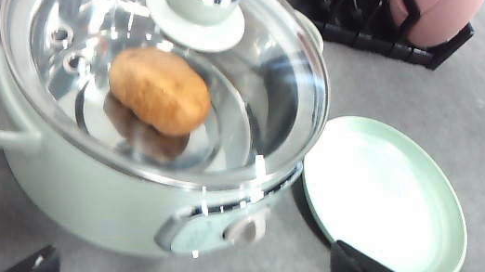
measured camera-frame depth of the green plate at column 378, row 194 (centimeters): 49.6
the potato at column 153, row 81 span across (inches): 2.5
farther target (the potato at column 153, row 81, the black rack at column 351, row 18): black rack
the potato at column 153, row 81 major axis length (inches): 3.6
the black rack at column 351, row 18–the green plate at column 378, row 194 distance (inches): 11.1
